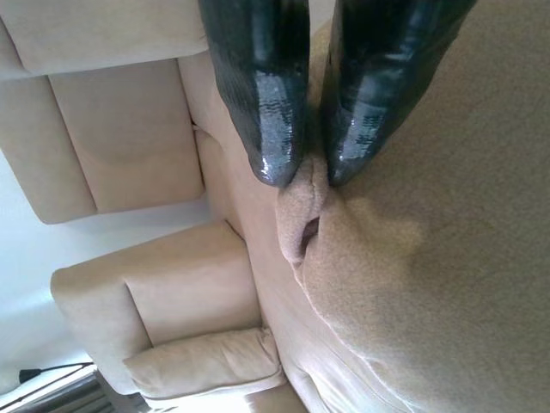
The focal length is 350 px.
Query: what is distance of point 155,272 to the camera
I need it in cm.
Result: 86.3 cm from the camera.
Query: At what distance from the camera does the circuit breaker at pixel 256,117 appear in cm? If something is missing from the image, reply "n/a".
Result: n/a
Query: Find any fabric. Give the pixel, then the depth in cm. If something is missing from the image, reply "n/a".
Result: 412,259, 9.4 cm
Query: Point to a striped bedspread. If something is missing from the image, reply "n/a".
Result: n/a
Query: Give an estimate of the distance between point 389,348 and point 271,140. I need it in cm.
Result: Somewhere around 7.4 cm.
